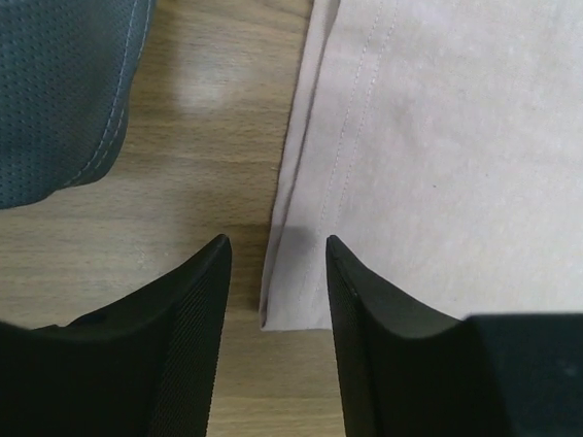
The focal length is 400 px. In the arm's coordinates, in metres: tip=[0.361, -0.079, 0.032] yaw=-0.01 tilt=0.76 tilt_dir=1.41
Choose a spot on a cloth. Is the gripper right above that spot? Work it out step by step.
Cloth: at (453, 142)
Going straight down, the gripper lands at: (271, 235)
Offset right in the image: about 0.077 m
Offset up in the image: about 0.038 m
Image right, in the arm's axes = (cos(yaw), sin(yaw)) = (cos(-0.01), sin(-0.01)) = (1.000, -0.010)
Image up, in the arm's axes = (-sin(yaw), cos(yaw)) = (0.010, 1.000)
Move = offset right * image right + offset up * image up = 0.077 * (1.000, -0.010) + 0.038 * (0.010, 1.000) = (0.077, 0.037) m
Target = tip + move = (0.361, -0.079) + (0.077, 0.037) = (0.438, -0.042) m
Distance to move = sqrt(0.077^2 + 0.037^2) = 0.085 m
Lined up (within 0.02 m)? 0.085 >= 0.02, so no
